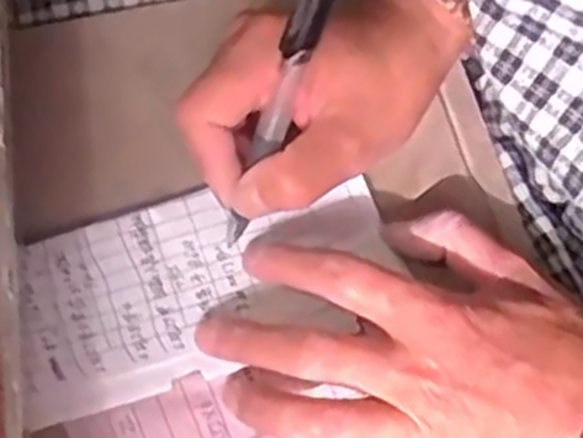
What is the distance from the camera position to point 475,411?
0.346 m

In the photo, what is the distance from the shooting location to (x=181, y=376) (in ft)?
1.226

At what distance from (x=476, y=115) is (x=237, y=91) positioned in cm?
13.2

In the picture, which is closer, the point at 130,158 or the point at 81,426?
the point at 81,426

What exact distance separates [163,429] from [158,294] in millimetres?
56

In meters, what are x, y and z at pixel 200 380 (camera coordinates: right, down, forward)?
(-0.038, 0.066, 0.375)

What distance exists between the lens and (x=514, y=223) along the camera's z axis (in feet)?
1.370

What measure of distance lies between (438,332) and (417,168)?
99 millimetres

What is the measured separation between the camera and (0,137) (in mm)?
344

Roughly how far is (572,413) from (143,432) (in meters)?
0.160

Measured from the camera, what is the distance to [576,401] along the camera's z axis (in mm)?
345

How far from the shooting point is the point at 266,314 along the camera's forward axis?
15.24 inches

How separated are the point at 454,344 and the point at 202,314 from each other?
0.338ft

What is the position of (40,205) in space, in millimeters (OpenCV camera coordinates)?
(-112, -6, 398)

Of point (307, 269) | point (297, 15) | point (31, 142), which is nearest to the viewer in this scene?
point (297, 15)

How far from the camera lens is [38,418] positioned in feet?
1.150

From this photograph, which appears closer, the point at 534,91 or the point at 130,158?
the point at 534,91

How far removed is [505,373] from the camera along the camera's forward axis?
0.345 m

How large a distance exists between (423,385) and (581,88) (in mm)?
118

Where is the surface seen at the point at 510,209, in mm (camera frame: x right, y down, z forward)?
(95, -4, 420)

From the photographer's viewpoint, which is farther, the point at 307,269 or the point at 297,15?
the point at 307,269

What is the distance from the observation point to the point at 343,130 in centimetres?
36.3

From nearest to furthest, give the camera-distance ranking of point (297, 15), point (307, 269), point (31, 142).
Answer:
1. point (297, 15)
2. point (307, 269)
3. point (31, 142)
